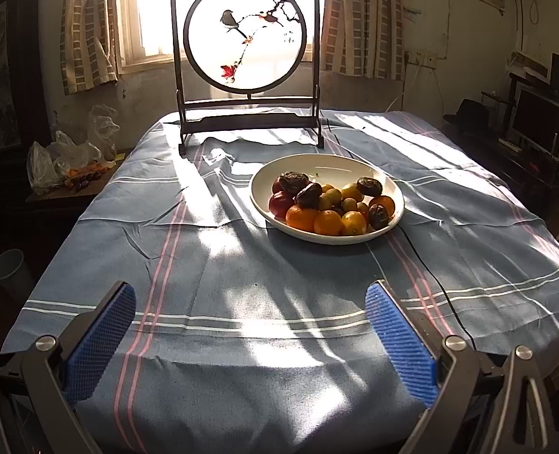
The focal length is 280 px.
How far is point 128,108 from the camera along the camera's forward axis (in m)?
1.225

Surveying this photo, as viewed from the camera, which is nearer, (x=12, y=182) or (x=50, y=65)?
(x=50, y=65)

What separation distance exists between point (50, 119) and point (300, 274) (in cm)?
168.3

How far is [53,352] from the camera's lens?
0.182 feet

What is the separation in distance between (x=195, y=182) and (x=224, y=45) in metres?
0.341

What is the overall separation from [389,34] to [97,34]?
1.344m

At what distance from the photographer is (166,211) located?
445 mm

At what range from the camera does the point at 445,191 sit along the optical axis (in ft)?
1.715

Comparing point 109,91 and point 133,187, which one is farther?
point 109,91

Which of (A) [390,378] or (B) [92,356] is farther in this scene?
(A) [390,378]

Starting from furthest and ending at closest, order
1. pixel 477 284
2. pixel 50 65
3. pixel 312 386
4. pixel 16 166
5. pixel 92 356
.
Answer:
pixel 16 166 > pixel 50 65 > pixel 477 284 > pixel 312 386 > pixel 92 356

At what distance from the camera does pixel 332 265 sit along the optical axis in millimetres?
366

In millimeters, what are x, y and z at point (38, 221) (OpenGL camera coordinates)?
(-1141, 1, -998)

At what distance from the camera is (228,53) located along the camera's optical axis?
0.572 m

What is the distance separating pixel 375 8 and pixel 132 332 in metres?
1.408

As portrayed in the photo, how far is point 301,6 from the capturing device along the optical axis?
545 millimetres

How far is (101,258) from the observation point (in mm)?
345

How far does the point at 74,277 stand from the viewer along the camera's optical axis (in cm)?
30.9

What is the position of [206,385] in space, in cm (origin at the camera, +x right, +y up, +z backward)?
(-6.1, -14.3, -21.9)

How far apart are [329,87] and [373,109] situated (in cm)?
25.7

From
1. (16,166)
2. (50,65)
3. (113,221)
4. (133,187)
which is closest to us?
(113,221)

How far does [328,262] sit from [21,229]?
5.068 ft

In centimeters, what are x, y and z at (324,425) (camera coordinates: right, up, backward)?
(4.2, -16.7, -19.5)
